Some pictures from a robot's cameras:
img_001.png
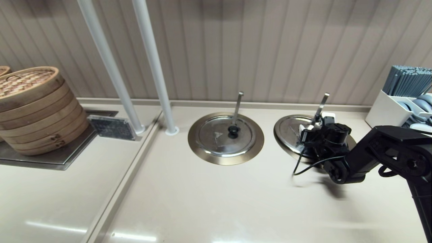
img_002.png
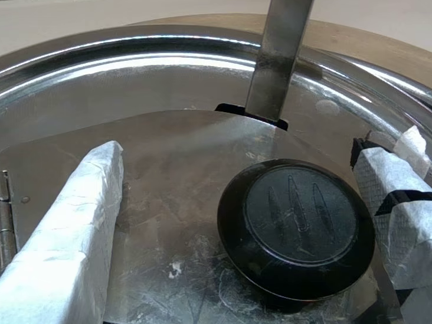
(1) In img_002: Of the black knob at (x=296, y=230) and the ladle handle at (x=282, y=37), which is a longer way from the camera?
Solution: the ladle handle
